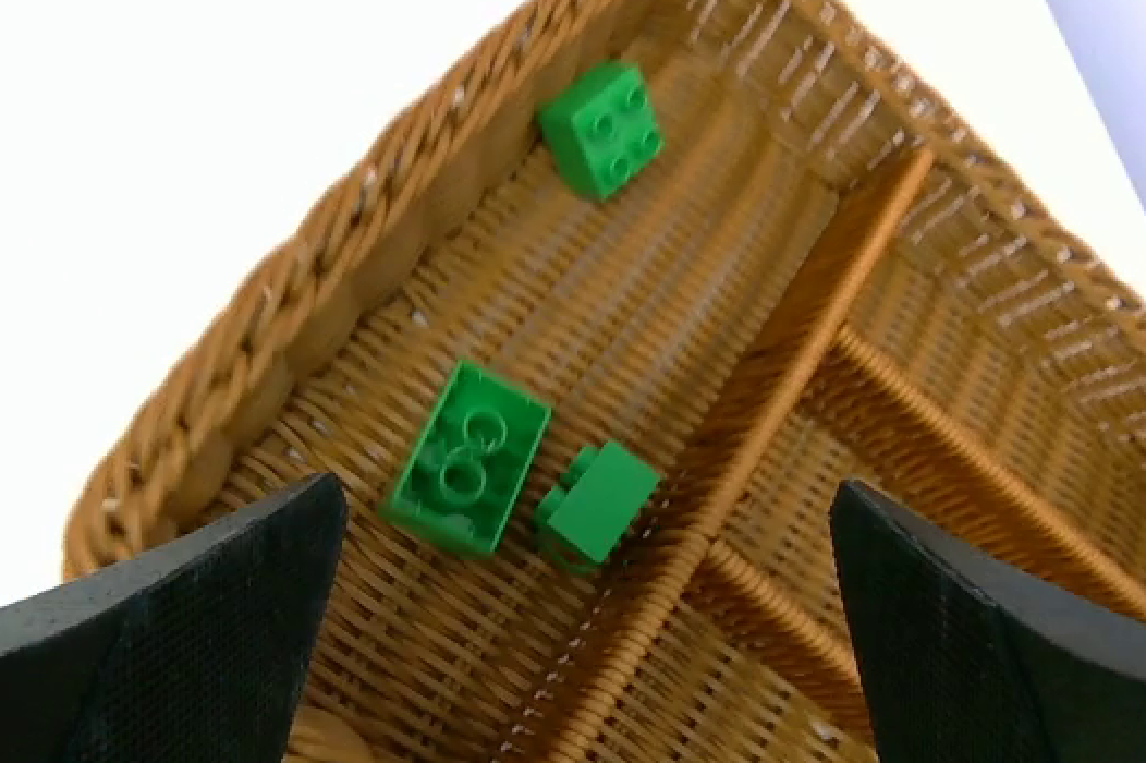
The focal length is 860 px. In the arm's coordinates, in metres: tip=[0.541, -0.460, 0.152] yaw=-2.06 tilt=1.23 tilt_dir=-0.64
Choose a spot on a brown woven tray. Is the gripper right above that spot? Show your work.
Brown woven tray: pixel (295, 288)
Where the gripper would land: (451, 559)
Error right in the image ≈ -0.051 m
Error up in the image ≈ 0.054 m
Image right, in the arm's axes = (cos(yaw), sin(yaw)) = (cos(-2.06), sin(-2.06)) = (-0.470, -0.883)
Image up, in the arm's axes = (-sin(yaw), cos(yaw)) = (0.883, -0.470)
Move = error right × image right + error up × image up = -0.051 × (-0.470, -0.883) + 0.054 × (0.883, -0.470) = (0.072, 0.020) m
New position = tip + move = (0.541, -0.460) + (0.072, 0.020) = (0.613, -0.440) m
Distance to move = √(0.072² + 0.020²) = 0.075 m
Lined up (within 0.02 m)? 0.075 ≥ 0.02, so no
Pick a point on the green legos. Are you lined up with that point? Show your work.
Green legos: pixel (469, 463)
Where the gripper would land: (451, 559)
Error right in the image ≈ 0.000 m
Error up in the image ≈ 0.025 m
Image right, in the arm's axes = (cos(yaw), sin(yaw)) = (cos(-2.06), sin(-2.06)) = (-0.470, -0.883)
Image up, in the arm's axes = (-sin(yaw), cos(yaw)) = (0.883, -0.470)
Move = error right × image right + error up × image up = 0.000 × (-0.470, -0.883) + 0.025 × (0.883, -0.470) = (0.022, -0.012) m
New position = tip + move = (0.541, -0.460) + (0.022, -0.012) = (0.563, -0.472) m
Distance to move = √(0.022² + (-0.012)²) = 0.025 m
Lined up (within 0.02 m)? 0.025 ≥ 0.02, so no
